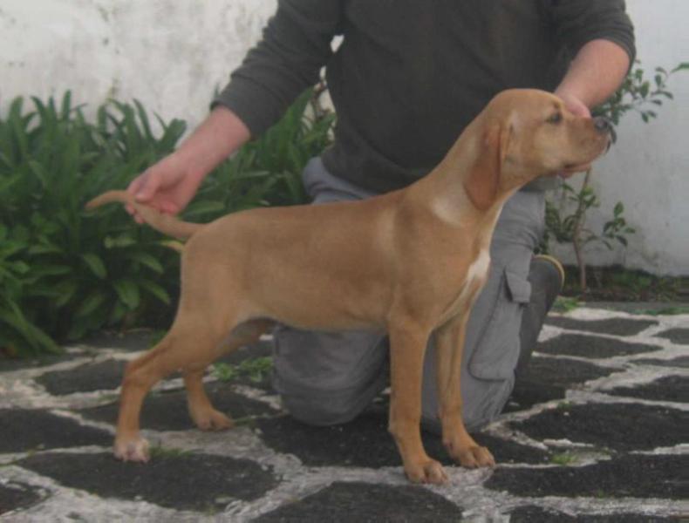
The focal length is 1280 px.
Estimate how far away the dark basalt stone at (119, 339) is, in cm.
555.9
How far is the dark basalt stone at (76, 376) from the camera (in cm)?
475.8
